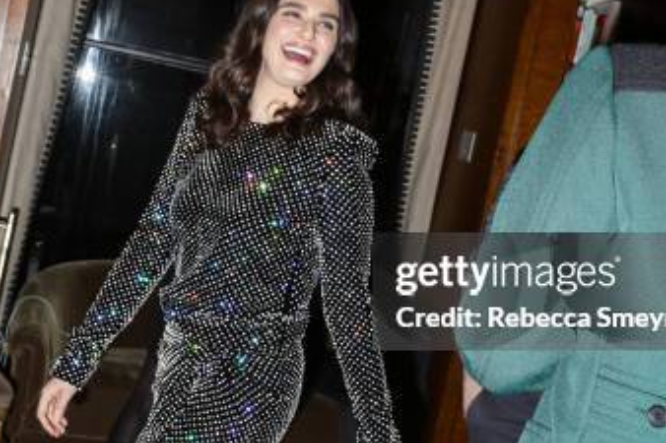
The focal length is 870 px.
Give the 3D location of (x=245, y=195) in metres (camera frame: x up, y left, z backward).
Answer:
(0.05, 0.18, -1.72)

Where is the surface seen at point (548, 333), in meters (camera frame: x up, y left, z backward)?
(-0.13, -0.25, -1.05)

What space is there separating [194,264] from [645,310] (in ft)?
3.17

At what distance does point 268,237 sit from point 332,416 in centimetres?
227

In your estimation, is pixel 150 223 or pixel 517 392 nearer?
pixel 517 392

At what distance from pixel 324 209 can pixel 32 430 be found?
6.93 ft

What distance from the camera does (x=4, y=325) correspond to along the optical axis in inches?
137

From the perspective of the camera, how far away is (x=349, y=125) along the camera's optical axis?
1.84 metres

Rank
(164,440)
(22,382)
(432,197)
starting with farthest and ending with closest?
(432,197) → (22,382) → (164,440)

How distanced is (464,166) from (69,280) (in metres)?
1.61

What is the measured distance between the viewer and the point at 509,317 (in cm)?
107

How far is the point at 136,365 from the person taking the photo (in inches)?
137

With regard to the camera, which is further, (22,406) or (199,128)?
(22,406)

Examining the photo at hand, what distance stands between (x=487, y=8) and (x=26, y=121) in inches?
76.0

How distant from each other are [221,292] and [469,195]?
1.89 m

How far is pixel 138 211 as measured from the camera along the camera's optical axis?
4.10 metres

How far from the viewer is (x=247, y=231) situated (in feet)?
5.58

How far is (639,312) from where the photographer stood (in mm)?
997

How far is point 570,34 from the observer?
312 cm

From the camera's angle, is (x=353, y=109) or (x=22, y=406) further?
(x=22, y=406)

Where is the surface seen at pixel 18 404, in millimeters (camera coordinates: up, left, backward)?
(-654, 1122, -3069)

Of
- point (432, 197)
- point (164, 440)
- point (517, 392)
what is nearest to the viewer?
point (517, 392)

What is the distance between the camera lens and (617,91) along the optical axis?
39.3 inches
